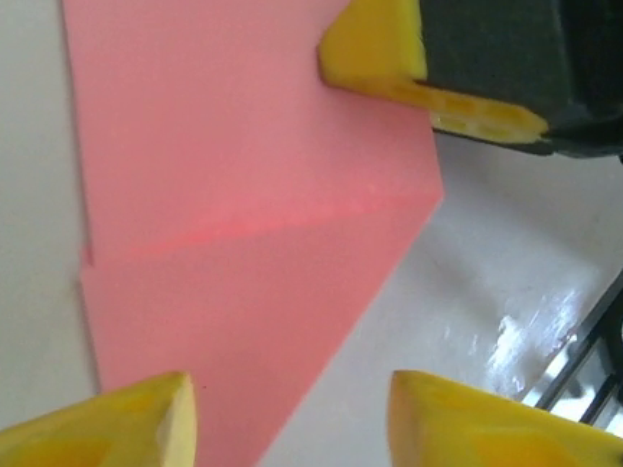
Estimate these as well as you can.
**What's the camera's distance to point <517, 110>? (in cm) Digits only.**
13.3

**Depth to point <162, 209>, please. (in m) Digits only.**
0.155

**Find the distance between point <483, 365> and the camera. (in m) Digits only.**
0.242

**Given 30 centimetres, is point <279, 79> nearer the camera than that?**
Yep

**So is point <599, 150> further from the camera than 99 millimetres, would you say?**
Yep

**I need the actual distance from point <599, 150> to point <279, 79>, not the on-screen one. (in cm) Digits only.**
9.2

